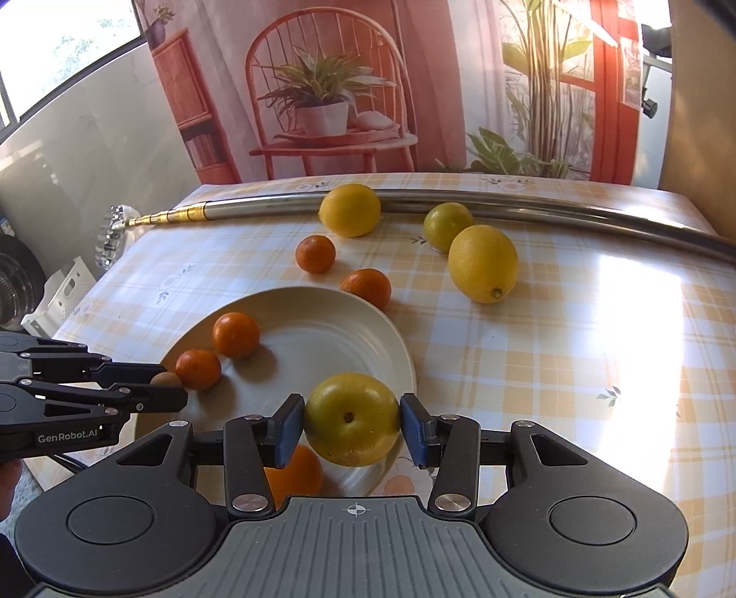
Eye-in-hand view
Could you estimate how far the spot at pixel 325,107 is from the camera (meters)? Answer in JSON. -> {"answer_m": 0.699}
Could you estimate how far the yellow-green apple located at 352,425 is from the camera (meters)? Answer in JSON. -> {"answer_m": 0.124}
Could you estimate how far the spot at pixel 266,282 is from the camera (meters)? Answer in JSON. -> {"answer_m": 0.336}
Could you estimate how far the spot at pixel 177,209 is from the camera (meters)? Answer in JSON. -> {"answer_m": 0.498}
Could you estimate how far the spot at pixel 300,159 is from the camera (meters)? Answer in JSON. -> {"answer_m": 0.840}
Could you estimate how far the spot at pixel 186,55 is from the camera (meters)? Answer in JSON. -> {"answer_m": 0.655}
